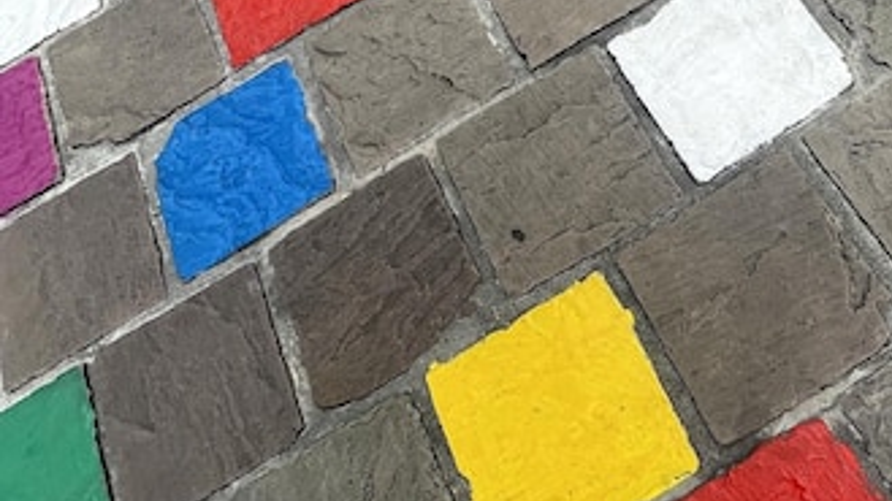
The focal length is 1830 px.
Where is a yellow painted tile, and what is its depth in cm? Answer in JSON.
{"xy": [559, 423], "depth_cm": 61.2}
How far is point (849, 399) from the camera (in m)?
0.591
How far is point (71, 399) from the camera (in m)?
0.681
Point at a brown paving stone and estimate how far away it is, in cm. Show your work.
Pixel: (557, 171)
Edge pixels: (483, 239), (627, 106)
Size in pixels = sqrt((627 - 483)**2 + (239 - 106)**2) = 196 px
Actual size ~ 7.2 cm
Distance = focal length * actual size / size in pixels = 1830 * 7.2 / 196 = 67.2 cm
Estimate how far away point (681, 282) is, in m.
0.629
